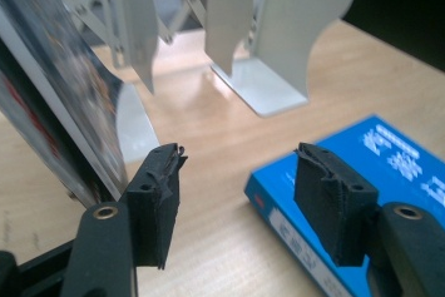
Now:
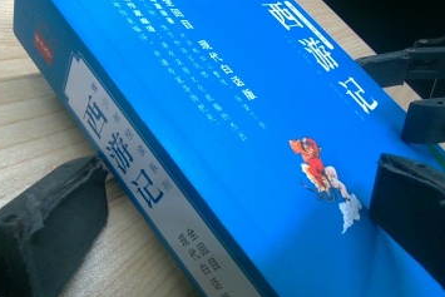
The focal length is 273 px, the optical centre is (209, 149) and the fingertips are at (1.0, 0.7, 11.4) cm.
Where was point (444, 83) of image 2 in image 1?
out of view
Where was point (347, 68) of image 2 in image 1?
[432, 168]
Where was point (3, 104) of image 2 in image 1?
[240, 220]
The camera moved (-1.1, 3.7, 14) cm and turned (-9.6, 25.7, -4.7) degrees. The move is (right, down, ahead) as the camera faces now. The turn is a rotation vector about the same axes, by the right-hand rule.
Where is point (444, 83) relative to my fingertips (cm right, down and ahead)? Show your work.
In image 1: out of view, so can't triangulate
Estimated depth: about 18.8 cm
Right of the camera = (x - centre x) * depth / focal length = (444 - 209) * 18.8 / 273 = 16.2 cm
Down from the camera = (y - centre y) * depth / focal length = (83 - 149) * 18.8 / 273 = -4.5 cm
From the fingertips = (right, down, depth) - fingertips = (16.2, -4.5, 18.8) - (1.0, 0.7, 11.4) = (15.2, -5.2, 7.4) cm
Is that point where the fingertips would close? no
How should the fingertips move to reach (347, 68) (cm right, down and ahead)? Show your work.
In image 1: (432, 168)
Lens distortion: small
Without the rotation = (432, 168) rotated by (9.6, -25.7, 4.7) degrees = (274, 132)
Shift in x = 274 - 347 = -73 px
Pixels from centre = 274 - 209 = 65 px
Depth = (focal length * move right - pixels from centre * move ahead) / shift = (273 * (-1.1) - 65 * 14) / (-73) = (-300.3 - 910) / (-73) = -1210.3 / (-73) = 16.6 cm
Right of the camera = (x - centre x) * depth / focal length = (347 - 209) * 16.6 / 273 = 8.4 cm
Down from the camera = (y - centre y) * depth / focal length = (68 - 149) * 16.6 / 273 = -4.9 cm
From the fingertips = (right, down, depth) - fingertips = (8.4, -4.9, 16.6) - (1.0, 0.7, 11.4) = (7.4, -5.6, 5.2) cm
Is that point where the fingertips would close? no
